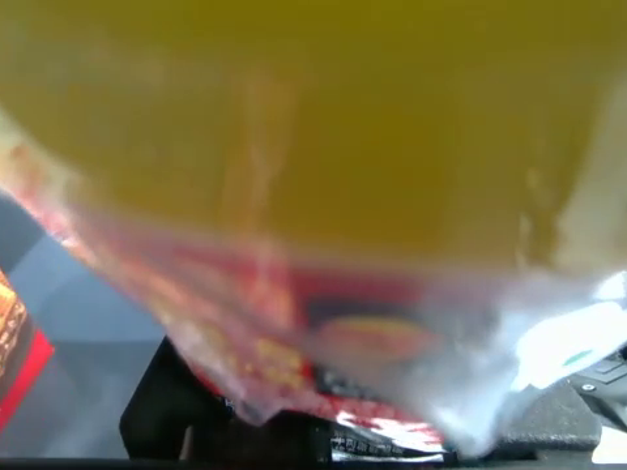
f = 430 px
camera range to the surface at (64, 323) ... 24.6 centimetres
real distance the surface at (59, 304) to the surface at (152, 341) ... 5.9 centimetres
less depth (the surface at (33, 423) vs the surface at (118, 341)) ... the surface at (33, 423)
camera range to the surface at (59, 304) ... 25.2 centimetres
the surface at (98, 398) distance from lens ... 22.7 centimetres
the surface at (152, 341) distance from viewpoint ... 25.4 centimetres
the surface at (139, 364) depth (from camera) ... 24.4 centimetres
